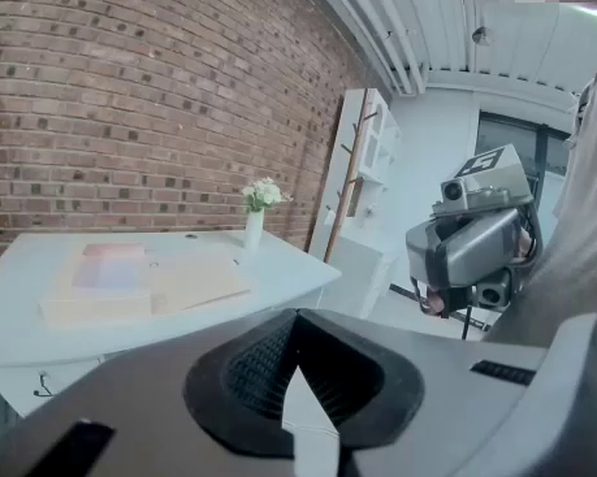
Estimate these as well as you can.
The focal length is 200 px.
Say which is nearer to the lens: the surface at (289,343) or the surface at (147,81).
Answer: The surface at (289,343)
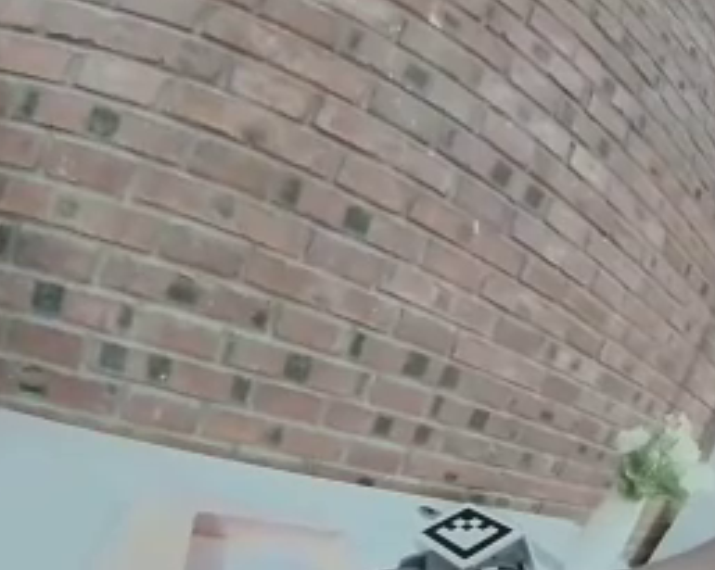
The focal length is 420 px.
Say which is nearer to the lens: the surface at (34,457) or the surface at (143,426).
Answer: The surface at (34,457)
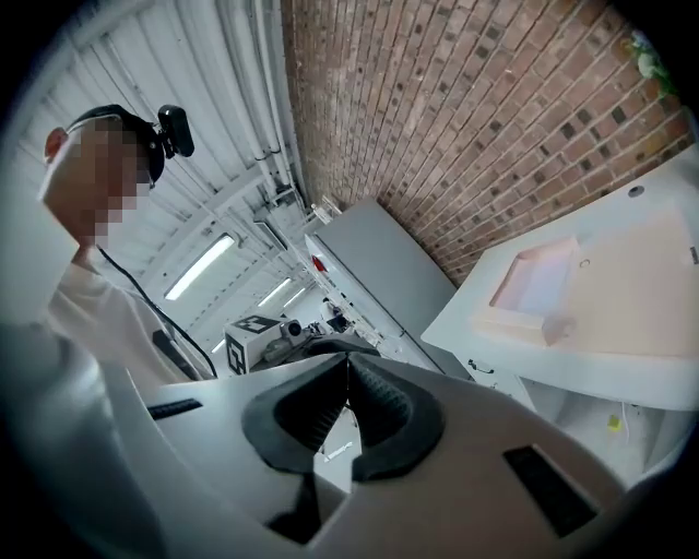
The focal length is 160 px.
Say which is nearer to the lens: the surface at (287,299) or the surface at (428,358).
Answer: The surface at (428,358)
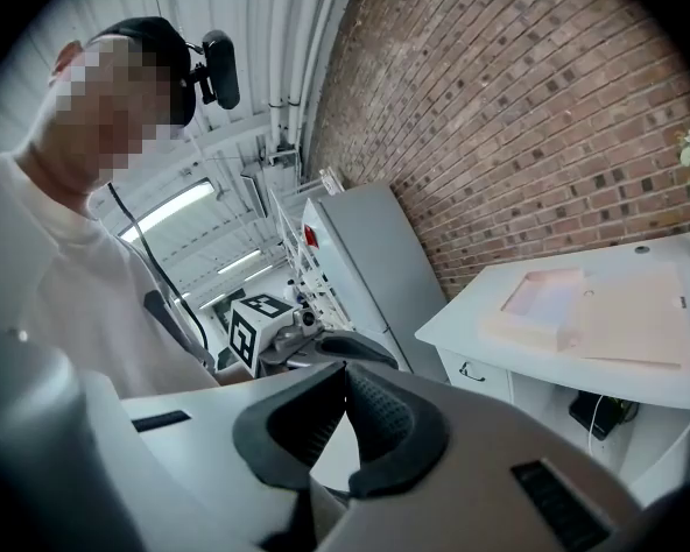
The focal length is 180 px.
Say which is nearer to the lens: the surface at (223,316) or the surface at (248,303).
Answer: The surface at (248,303)
